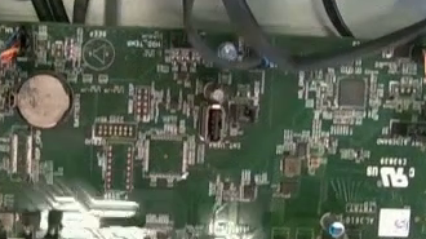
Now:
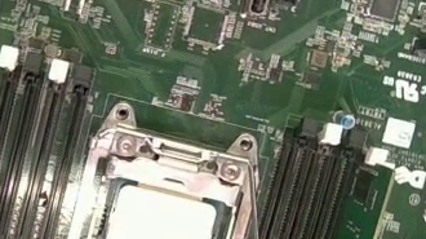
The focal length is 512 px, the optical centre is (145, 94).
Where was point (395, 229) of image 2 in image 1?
out of view
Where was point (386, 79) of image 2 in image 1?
[369, 170]
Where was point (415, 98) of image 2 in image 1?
[404, 183]
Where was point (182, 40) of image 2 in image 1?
[143, 178]
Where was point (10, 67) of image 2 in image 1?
out of view
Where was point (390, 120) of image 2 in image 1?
[382, 211]
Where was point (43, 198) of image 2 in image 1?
out of view
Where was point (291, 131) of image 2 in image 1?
out of view
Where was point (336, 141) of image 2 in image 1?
out of view
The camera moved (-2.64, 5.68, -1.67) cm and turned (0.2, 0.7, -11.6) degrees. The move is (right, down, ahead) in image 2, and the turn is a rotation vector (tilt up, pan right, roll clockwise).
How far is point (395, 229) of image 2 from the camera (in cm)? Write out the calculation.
Match in image 1: out of view, so can't triangulate
Depth by eye ~ 23.4 cm
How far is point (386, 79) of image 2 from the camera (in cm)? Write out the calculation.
Match in image 1: (369, 170)
Lens distortion: small
Without the rotation = (369, 170) rotated by (-0.2, -0.7, 11.6) degrees = (342, 214)
Disparity in y = 214 - 79 = 135 px
Pixels from centre = 214 - 94 = 120 px
Depth = (focal length * move down - pixels from centre * move ahead) / disparity = (512 * 5.68 - 120 * (-1.67)) / 135 = (2908.16 - (-200.4)) / 135 = 3108.56 / 135 = 23.0 cm
